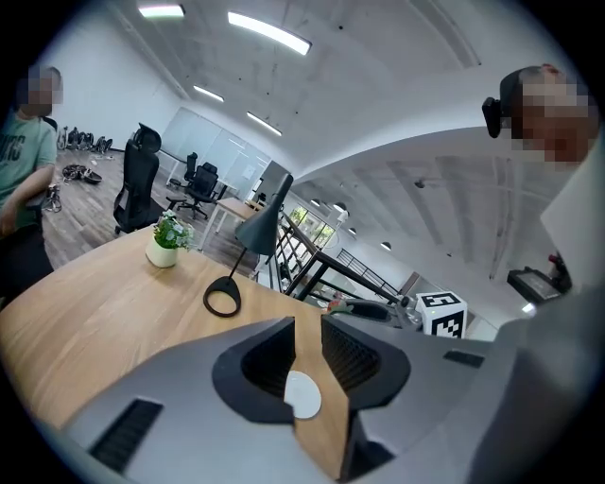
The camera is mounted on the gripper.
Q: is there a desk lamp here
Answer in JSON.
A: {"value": true}
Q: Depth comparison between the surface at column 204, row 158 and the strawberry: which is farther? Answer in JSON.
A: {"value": null}
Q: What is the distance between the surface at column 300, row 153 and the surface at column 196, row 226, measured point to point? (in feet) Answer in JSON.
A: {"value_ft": 14.2}
